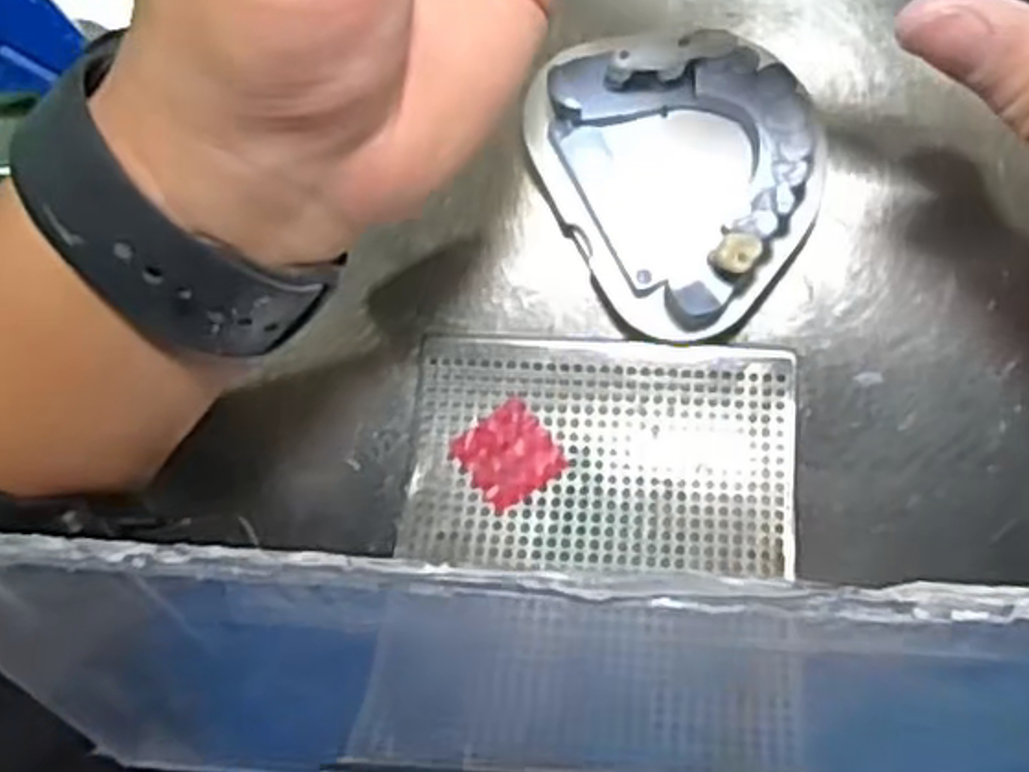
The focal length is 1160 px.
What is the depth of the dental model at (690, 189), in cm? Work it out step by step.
Edge pixels: (672, 36), (672, 345)
Physical size ≈ 7.9 cm
Apparent size = 345 - 36 = 309 px
Depth = focal length * physical size / apparent size = 1160 * 7.9 / 309 = 29.7 cm
